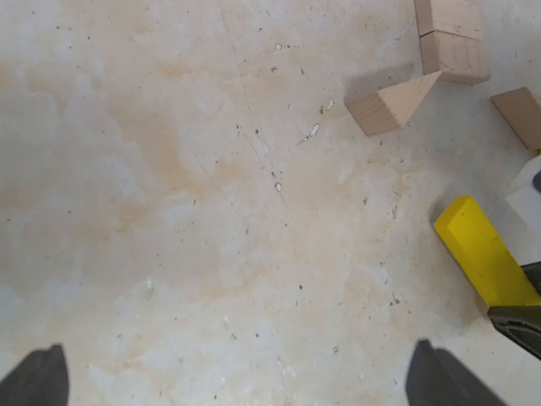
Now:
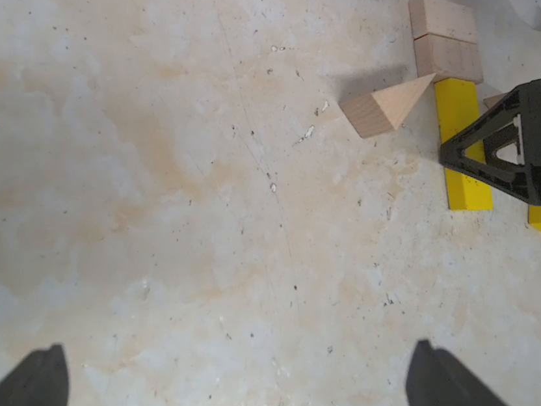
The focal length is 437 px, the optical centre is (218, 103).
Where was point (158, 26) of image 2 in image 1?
[161, 25]
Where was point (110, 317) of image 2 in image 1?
[114, 317]
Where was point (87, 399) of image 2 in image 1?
[92, 400]
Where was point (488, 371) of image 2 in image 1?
[495, 370]
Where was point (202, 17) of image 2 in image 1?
[206, 16]
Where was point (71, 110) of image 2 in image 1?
[75, 110]
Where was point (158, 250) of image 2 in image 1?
[162, 250]
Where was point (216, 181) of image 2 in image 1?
[221, 181]
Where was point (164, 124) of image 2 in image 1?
[168, 123]
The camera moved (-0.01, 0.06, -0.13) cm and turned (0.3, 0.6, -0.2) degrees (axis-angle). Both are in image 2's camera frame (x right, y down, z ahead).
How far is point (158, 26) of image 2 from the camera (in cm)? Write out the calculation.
Match in image 1: (161, 25)
Lens distortion: small
With the camera's turn undone = (161, 25) rotated by (-0.3, -0.6, 0.2) degrees = (157, 27)
Shift in x = 157 - 158 = -1 px, too small to triangulate
Depth ≈ 23.0 cm
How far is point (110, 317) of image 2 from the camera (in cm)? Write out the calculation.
Match in image 1: (114, 317)
Lens distortion: small, but non-square pixels can throw off triangulation
Depth ≈ 19.2 cm
